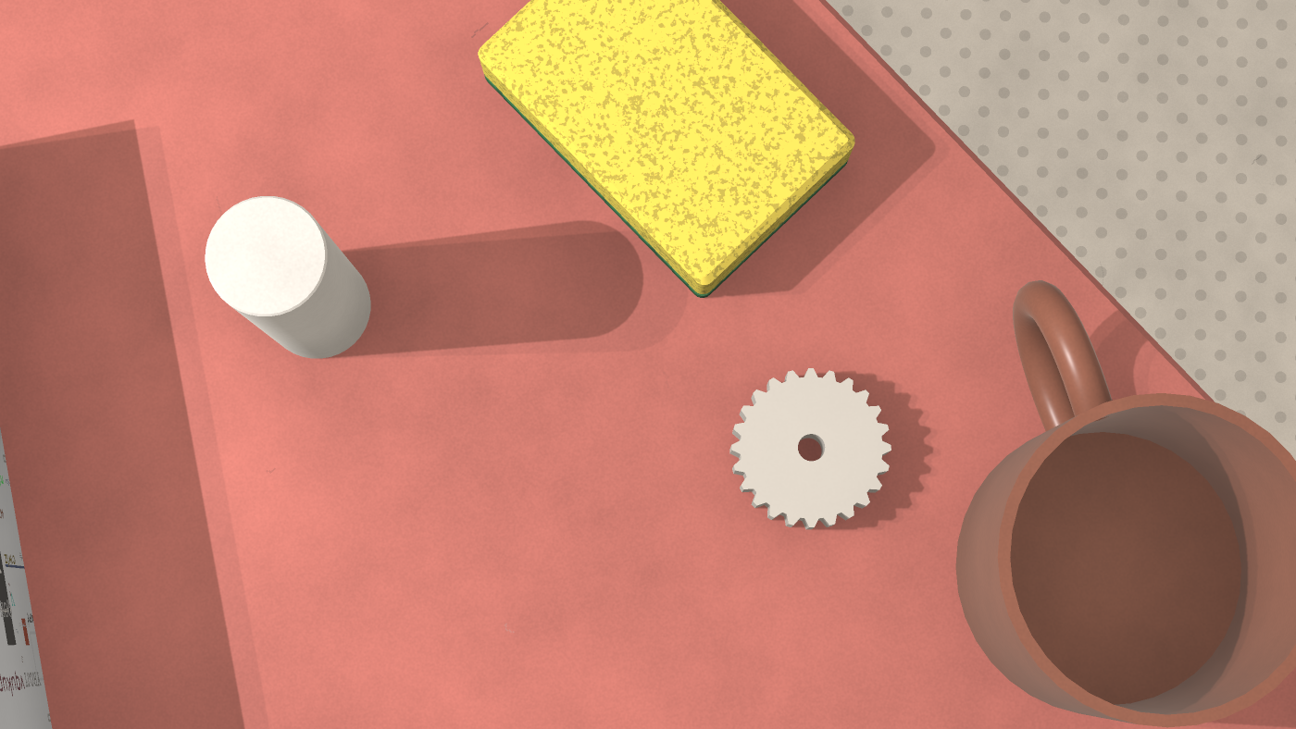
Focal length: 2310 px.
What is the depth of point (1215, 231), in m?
1.299
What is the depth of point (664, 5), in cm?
62.1
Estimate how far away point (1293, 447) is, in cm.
128.5
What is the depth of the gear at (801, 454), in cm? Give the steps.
Actual span ~ 3.9 cm
Endpoints: (753, 493), (866, 404)
Span in the image = sqrt((866 - 753)**2 + (493 - 404)**2) = 144 px
Distance = focal length * actual span / span in the image = 2310 * 3.9 / 144 = 62.6 cm
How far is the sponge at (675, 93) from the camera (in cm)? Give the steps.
Actual span ~ 6.0 cm
Endpoints: (585, 181), (745, 26)
Span in the image = sqrt((745 - 585)**2 + (181 - 26)**2) = 223 px
Distance = focal length * actual span / span in the image = 2310 * 6.0 / 223 = 62.2 cm
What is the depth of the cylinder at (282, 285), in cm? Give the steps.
Actual span ~ 2.8 cm
Endpoints: (252, 322), (326, 233)
Span in the image = sqrt((326 - 252)**2 + (322 - 233)**2) = 116 px
Distance = focal length * actual span / span in the image = 2310 * 2.8 / 116 = 55.8 cm
